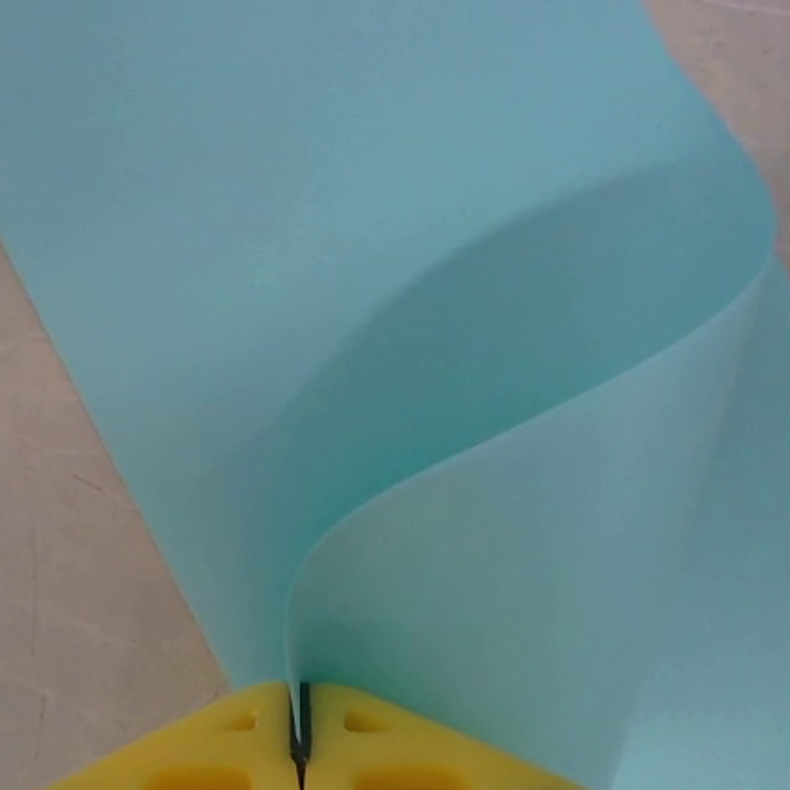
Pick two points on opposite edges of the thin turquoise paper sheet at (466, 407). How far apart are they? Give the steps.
Real span ≈ 9.5 cm
Edges: (168, 559), (769, 254)
Span in pixels = sqrt((769 - 168)^2 + (559 - 254)^2) = 674 px
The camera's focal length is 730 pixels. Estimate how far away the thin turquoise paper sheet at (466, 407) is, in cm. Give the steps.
Distance from the camera = focal length * real span / span in pixels = 730 * 9.5 / 674 = 10.3 cm
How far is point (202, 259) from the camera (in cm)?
10.3
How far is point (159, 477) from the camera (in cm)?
10.4
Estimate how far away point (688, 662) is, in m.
0.10
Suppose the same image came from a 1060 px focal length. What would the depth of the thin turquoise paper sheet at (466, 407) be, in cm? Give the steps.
Distance from the camera = focal length * real span / span in pixels = 1060 * 9.5 / 674 = 14.9 cm
